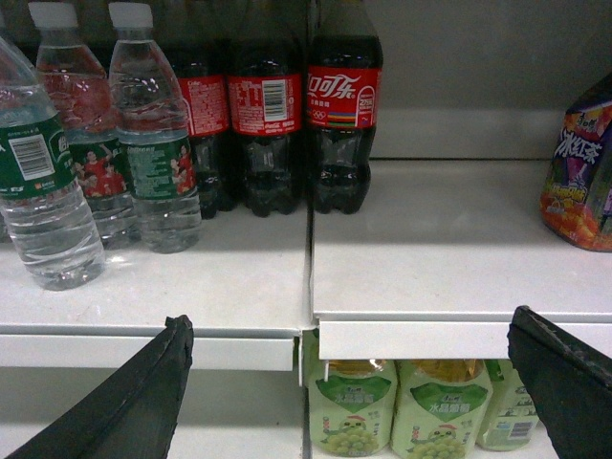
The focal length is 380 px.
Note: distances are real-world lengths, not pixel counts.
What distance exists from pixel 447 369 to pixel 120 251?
35.0 centimetres

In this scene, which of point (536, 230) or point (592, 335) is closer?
point (592, 335)

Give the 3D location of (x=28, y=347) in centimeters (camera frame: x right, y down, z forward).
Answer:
(-22.5, 8.7, 30.0)

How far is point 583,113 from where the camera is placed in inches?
13.88

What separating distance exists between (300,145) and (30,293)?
0.295 metres

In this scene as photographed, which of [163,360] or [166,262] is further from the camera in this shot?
[166,262]

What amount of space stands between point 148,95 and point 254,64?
0.352ft

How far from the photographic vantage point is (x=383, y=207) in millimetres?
463

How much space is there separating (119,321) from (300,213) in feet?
0.761

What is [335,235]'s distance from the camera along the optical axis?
15.98 inches

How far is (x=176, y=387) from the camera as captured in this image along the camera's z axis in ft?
0.292

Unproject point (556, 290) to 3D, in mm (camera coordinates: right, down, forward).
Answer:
(209, 45, 327)

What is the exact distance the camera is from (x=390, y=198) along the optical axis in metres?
0.488

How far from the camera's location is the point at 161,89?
12.75 inches

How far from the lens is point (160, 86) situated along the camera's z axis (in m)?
0.323

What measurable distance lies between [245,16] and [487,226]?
34.8 centimetres

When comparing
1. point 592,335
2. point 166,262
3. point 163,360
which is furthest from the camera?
point 166,262

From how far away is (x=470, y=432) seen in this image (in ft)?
1.399

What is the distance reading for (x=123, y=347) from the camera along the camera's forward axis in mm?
301

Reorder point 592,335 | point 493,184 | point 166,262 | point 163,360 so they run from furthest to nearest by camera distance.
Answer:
point 493,184
point 166,262
point 592,335
point 163,360

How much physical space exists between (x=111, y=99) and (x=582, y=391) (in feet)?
1.199

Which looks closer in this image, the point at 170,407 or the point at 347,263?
the point at 170,407

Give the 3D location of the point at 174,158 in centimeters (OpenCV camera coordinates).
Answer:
(-12.6, -7.3, 34.6)
